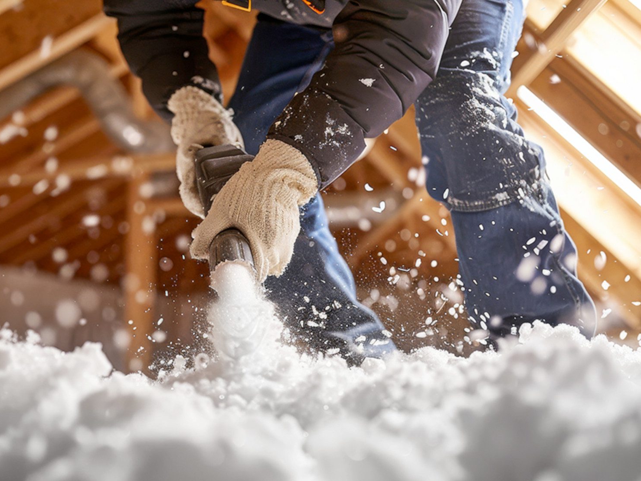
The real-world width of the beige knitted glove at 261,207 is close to 0.1 m.
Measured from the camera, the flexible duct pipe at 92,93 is 3.2 m away.
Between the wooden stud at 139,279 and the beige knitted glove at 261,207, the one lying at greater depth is the wooden stud.
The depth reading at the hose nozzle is 1.4 m.
